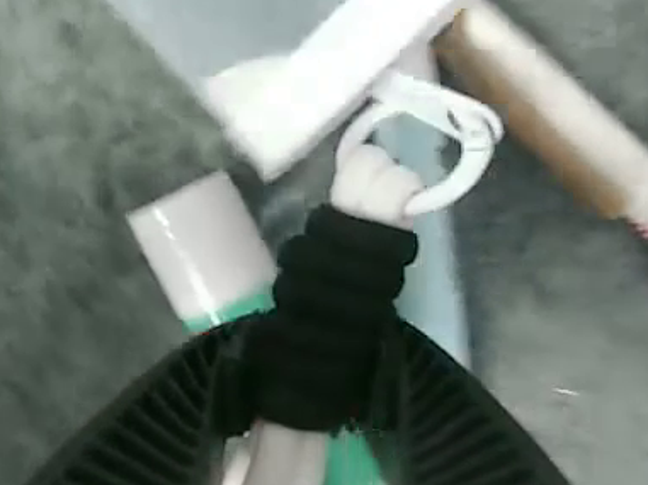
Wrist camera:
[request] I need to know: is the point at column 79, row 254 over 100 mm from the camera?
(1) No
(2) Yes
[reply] 2
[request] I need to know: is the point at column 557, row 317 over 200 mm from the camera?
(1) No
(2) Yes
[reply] 1
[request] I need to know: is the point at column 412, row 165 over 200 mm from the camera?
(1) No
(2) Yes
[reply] 1
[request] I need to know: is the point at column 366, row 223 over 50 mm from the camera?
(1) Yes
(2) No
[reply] 1
